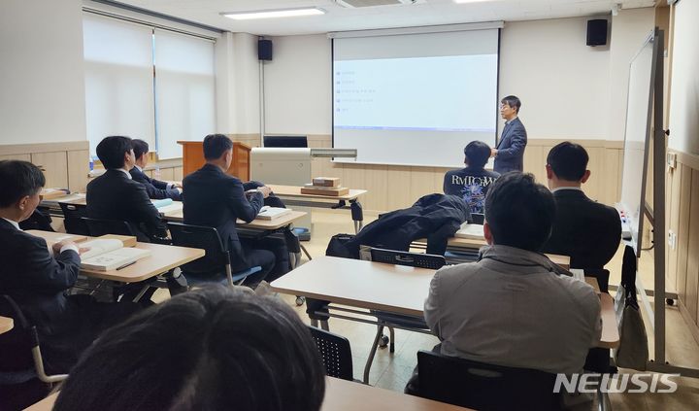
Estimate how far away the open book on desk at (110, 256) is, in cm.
268.4
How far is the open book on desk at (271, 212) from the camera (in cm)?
400.0
